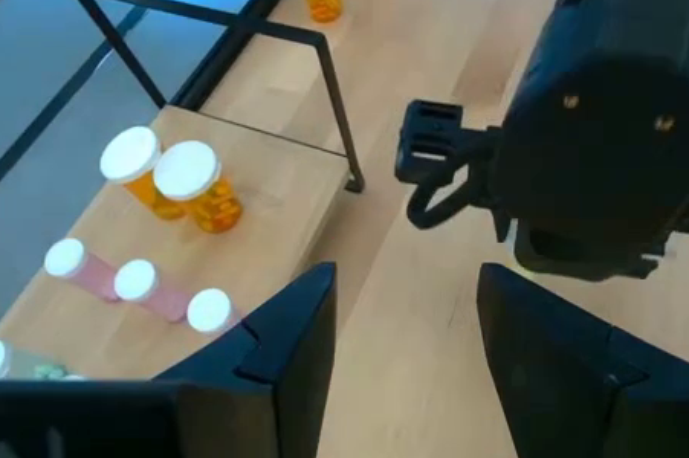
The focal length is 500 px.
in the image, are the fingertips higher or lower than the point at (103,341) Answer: higher
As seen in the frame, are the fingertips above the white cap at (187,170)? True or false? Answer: false
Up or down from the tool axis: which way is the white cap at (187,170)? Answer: down
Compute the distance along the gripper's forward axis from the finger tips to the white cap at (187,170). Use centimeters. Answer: 23.4 cm
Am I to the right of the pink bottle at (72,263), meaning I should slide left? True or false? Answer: true
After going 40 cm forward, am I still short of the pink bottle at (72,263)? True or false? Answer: false
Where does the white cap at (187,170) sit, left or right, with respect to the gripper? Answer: left
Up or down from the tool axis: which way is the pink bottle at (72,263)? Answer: down
